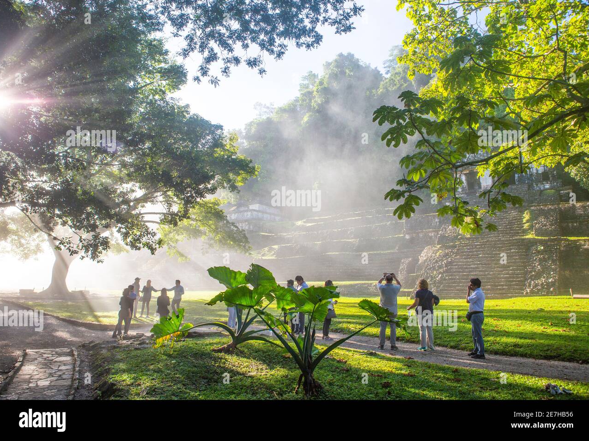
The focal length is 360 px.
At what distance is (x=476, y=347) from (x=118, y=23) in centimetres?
1360

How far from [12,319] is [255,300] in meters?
13.8

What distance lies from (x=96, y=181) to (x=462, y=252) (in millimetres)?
20897

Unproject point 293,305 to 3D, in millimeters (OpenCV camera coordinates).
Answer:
(-16, 1016, 4254)

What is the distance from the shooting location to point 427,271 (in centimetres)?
1973

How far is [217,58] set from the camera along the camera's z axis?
9.55 meters

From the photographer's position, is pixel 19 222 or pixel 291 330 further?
pixel 19 222

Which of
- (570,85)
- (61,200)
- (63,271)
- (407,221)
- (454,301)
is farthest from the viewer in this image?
(407,221)

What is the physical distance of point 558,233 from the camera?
18637 mm

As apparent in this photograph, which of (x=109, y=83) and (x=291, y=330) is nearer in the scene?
(x=291, y=330)

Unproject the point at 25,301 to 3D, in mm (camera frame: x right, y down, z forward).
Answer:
(-14831, 4500, 19664)

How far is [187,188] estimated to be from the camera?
494 inches

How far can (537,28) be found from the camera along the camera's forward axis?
7.42m

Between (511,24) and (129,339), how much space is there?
11.1 m

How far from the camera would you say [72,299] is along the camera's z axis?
896 inches

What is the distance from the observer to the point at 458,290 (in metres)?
17.7

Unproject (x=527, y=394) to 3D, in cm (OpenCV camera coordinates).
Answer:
(273, 204, 414)

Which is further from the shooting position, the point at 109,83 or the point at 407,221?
the point at 407,221

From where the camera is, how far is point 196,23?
30.8 feet

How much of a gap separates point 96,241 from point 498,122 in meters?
10.4

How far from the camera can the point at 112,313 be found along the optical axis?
51.7 feet

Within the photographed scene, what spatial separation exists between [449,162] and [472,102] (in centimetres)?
131

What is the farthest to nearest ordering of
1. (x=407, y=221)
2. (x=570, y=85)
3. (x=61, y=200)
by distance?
(x=407, y=221) → (x=61, y=200) → (x=570, y=85)
